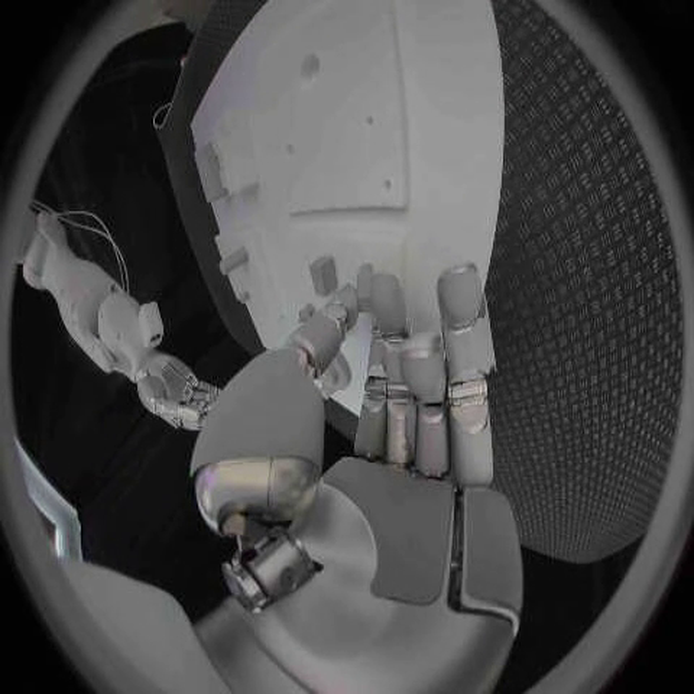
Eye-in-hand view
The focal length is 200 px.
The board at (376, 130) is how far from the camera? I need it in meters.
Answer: 0.081m
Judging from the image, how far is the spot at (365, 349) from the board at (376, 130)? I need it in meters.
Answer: 0.148m
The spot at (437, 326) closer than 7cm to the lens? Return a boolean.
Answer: false
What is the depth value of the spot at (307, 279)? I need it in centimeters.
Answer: 19.5cm
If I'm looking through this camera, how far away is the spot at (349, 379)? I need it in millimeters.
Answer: 231mm
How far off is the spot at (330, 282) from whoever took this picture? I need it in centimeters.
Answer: 15.1cm
